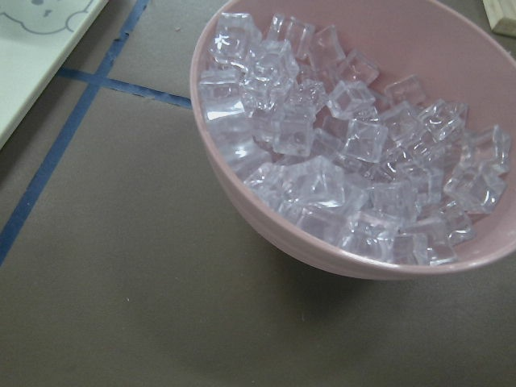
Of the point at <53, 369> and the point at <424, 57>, the point at <424, 57> is higher.
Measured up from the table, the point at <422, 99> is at two inches.
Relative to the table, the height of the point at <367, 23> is three inches.
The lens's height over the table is nine inches.
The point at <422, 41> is three inches above the table.
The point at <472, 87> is three inches above the table.
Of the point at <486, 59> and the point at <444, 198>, the point at <486, 59> is higher.
